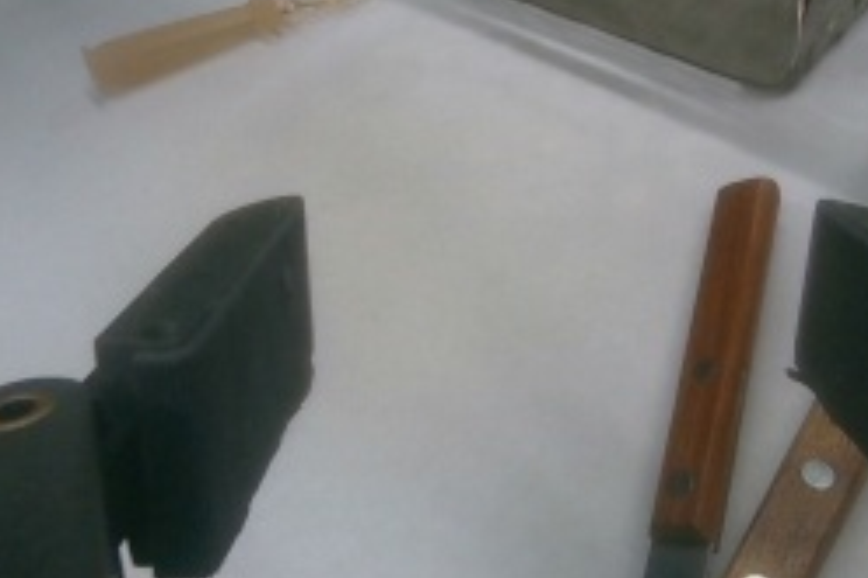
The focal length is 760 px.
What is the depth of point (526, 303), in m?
0.203
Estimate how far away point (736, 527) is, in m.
0.155
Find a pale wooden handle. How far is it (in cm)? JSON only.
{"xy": [148, 54], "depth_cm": 31.1}
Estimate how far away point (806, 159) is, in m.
0.222
